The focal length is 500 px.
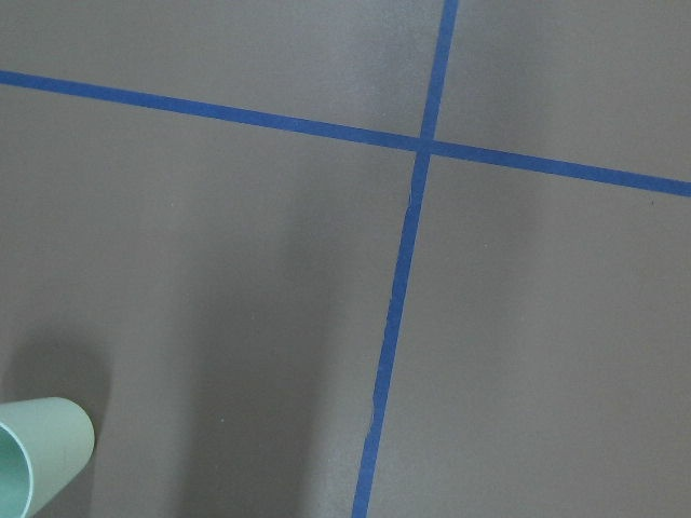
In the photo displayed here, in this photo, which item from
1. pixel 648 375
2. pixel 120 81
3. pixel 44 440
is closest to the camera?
pixel 44 440

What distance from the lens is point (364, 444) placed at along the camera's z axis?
34.6cm

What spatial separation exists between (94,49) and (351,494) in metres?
0.373

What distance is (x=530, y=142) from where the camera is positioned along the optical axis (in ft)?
1.160

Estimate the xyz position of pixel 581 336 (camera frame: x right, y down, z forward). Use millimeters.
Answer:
(163, 55, 344)

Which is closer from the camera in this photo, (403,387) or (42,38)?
(403,387)

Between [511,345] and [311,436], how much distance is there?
0.500 feet

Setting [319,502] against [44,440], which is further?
[319,502]

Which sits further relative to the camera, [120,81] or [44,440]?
[120,81]

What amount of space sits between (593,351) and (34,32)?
46.8cm

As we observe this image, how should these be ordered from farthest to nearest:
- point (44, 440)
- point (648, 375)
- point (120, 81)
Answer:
point (120, 81)
point (648, 375)
point (44, 440)

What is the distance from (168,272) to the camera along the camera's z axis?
357mm

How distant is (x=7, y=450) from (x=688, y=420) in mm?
464

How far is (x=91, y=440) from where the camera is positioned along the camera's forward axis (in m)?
0.342

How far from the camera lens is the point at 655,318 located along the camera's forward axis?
34.3 cm

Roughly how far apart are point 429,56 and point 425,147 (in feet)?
0.218

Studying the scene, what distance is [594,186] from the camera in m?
0.350

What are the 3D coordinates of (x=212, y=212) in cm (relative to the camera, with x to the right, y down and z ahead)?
(-9.6, -3.3, 35.9)

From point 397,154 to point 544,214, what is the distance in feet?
0.365

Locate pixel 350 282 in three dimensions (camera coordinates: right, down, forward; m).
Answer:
(0.003, 0.018, 0.352)

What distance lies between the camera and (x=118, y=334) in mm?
356

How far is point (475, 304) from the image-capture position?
348mm

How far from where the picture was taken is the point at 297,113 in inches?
14.21
